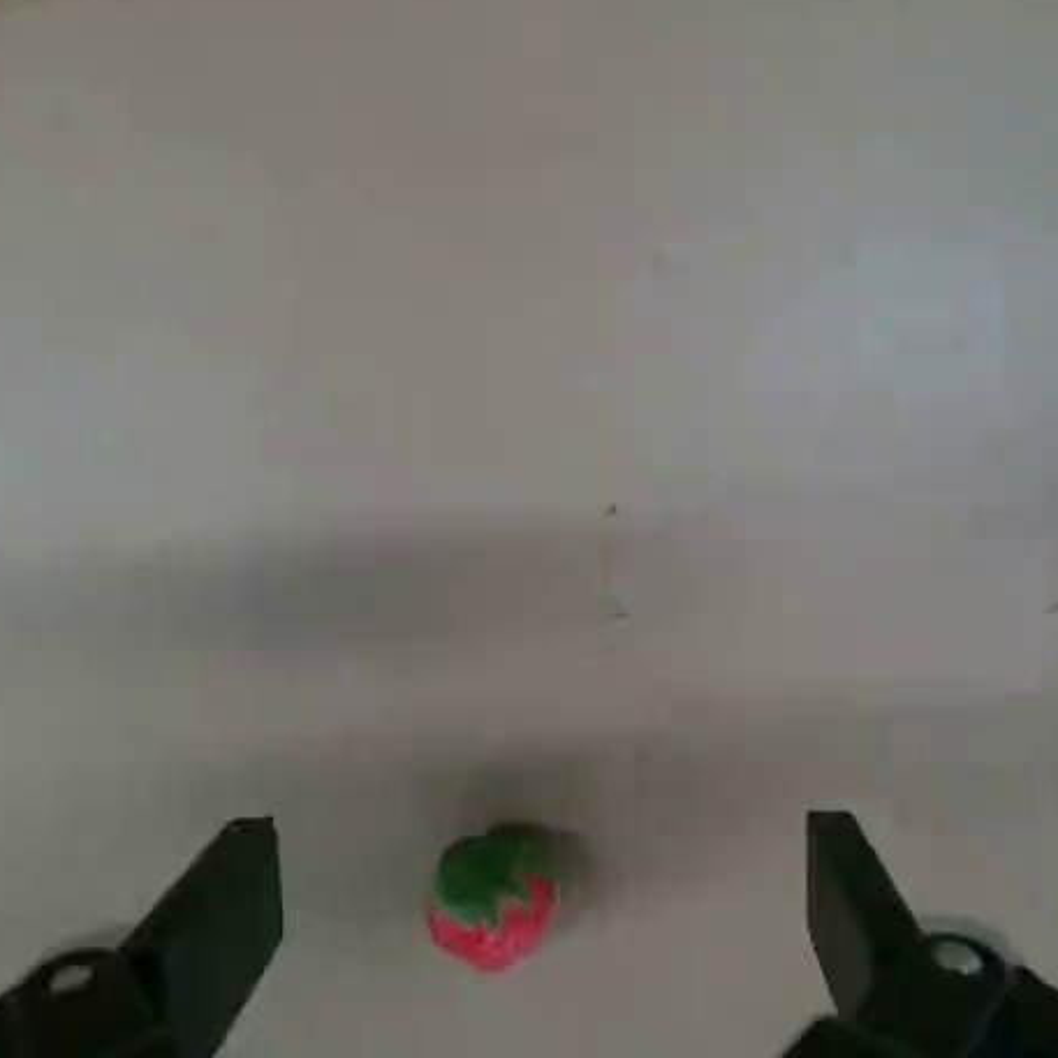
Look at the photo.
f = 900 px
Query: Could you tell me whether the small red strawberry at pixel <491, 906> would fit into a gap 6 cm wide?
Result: yes
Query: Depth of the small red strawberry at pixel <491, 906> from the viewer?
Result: 0.224 m
